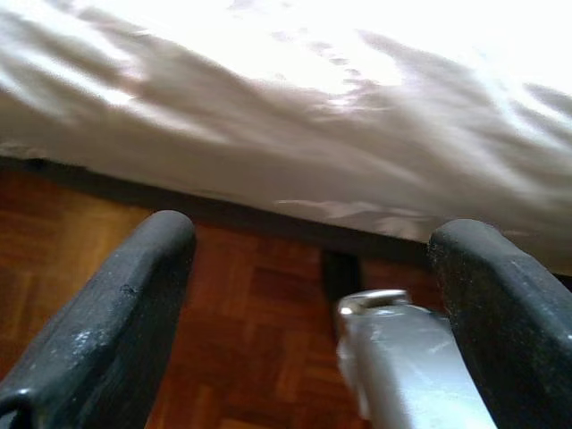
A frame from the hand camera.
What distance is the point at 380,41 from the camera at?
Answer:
~25.2 centimetres.
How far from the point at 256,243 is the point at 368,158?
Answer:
~44.9 centimetres.
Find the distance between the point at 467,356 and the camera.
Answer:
~8.2 centimetres.
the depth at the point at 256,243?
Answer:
~69.2 centimetres.
